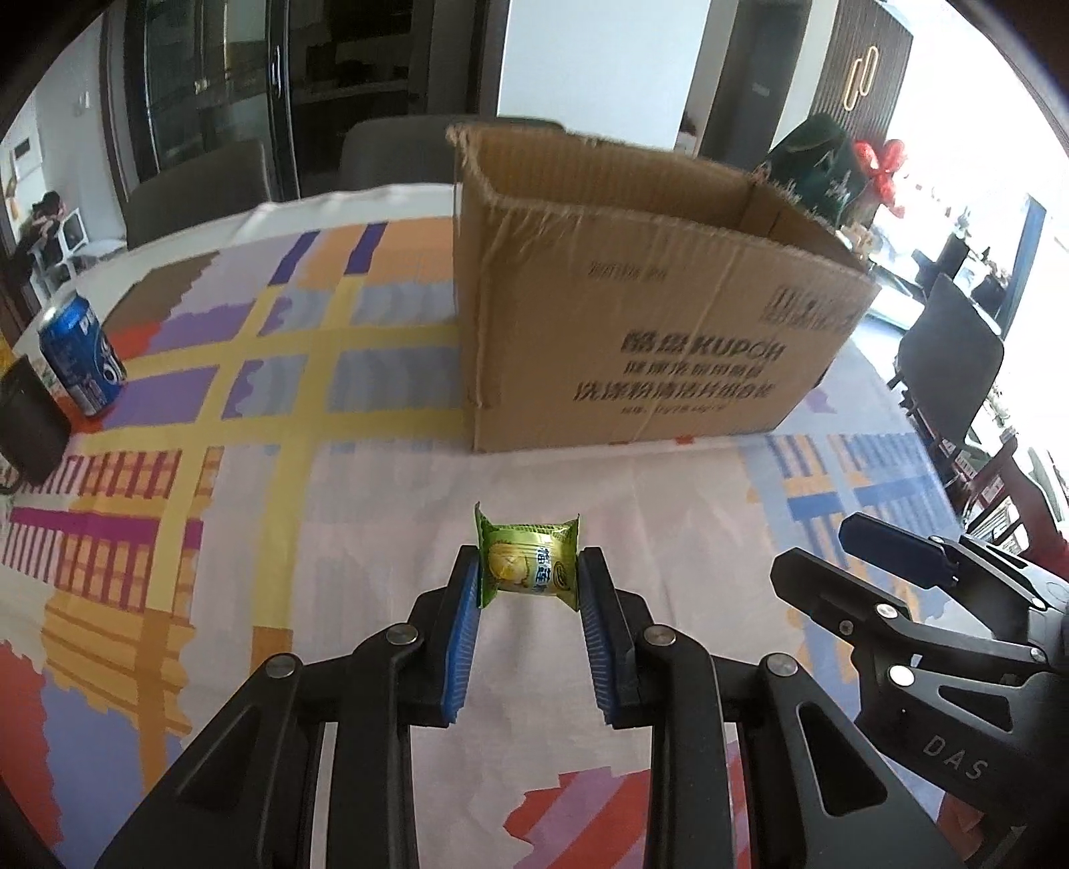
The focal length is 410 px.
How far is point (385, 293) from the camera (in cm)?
32.2
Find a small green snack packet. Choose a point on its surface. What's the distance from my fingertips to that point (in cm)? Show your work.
Where the fingertips would meet: pixel (528, 561), depth ≈ 13.1 cm
Small green snack packet: pixel (528, 567), depth ≈ 11.1 cm
Ahead = object depth − fingertip depth = 11.1 − 13.1 = -2.0 cm
Right of the fingertips ≈ 0.0 cm
Down from the fingertips ≈ -0.4 cm
Straight-line distance = √(ahead² + right² + down²) = √((-2.0)² + 0.0² + (-0.4)²) = 2.0 cm
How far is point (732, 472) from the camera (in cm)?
25.1
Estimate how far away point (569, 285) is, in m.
0.145
